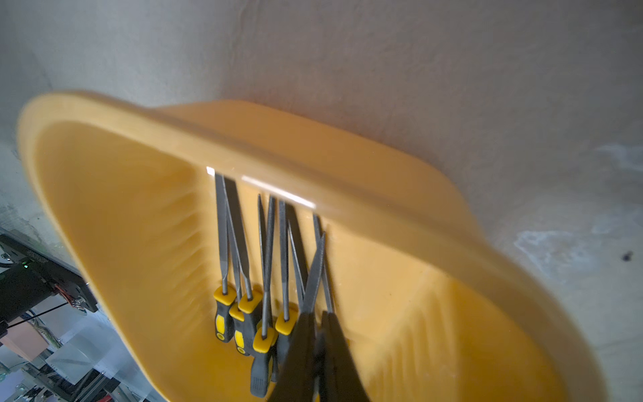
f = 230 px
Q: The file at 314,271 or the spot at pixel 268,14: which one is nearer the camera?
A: spot at pixel 268,14
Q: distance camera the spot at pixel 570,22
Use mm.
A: 62
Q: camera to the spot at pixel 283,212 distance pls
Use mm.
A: 122
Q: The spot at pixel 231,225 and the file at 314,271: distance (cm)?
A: 5.9
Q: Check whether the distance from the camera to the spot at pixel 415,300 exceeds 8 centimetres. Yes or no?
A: Yes
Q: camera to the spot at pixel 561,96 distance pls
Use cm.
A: 7.0
